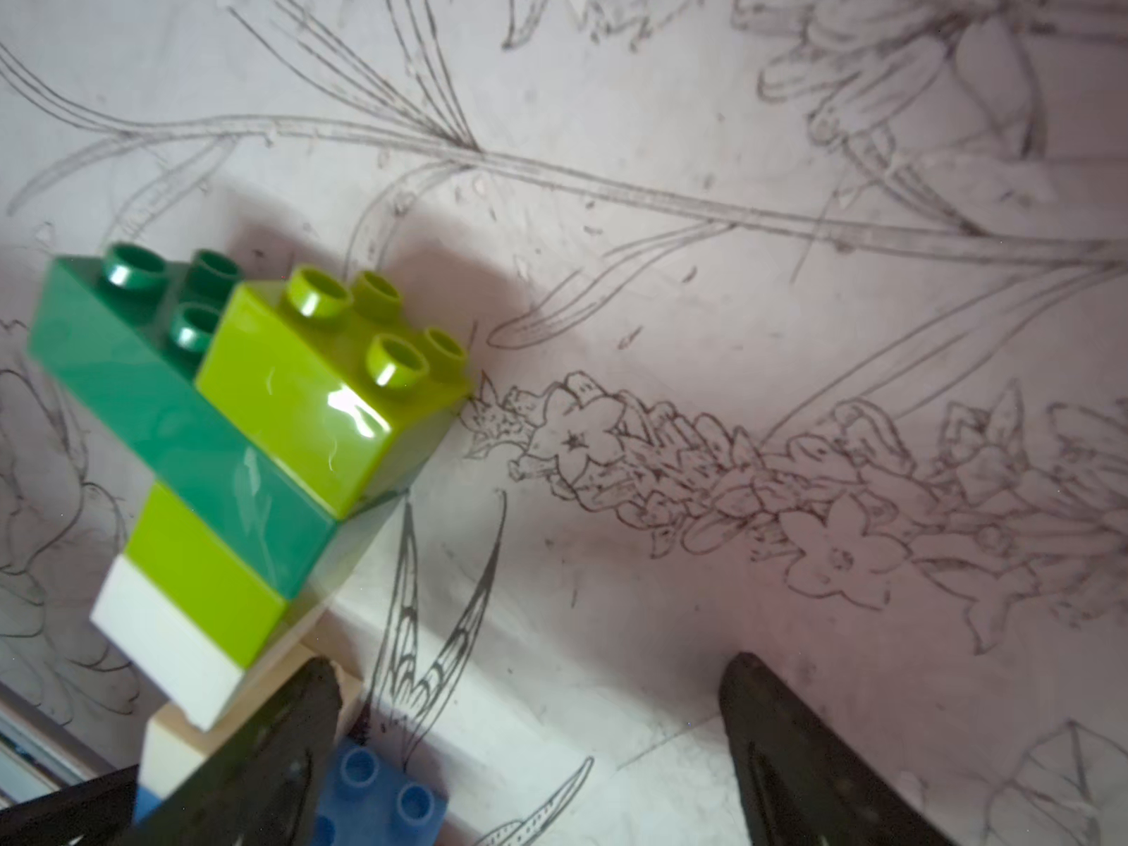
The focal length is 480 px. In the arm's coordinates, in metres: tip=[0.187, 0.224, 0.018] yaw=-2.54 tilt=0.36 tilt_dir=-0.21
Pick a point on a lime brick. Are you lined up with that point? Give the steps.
Lime brick: at (345, 389)
Spot straight below the gripper: (545, 644)
Error right in the picture: about -0.023 m
Error up in the picture: about 0.058 m
Picture right, in the arm's axes = (cos(yaw), sin(yaw)) = (cos(-2.54), sin(-2.54)) = (-0.824, -0.566)
Picture up, in the arm's axes = (-sin(yaw), cos(yaw)) = (0.566, -0.824)
Move = error right * picture right + error up * picture up = -0.023 * (-0.824, -0.566) + 0.058 * (0.566, -0.824) = (0.052, -0.035) m
New position = tip + move = (0.187, 0.224) + (0.052, -0.035) = (0.239, 0.189) m
Length of the move = sqrt(0.052^2 + (-0.035)^2) = 0.063 m
Lined up (within 0.02 m)? 0.063 >= 0.02, so no
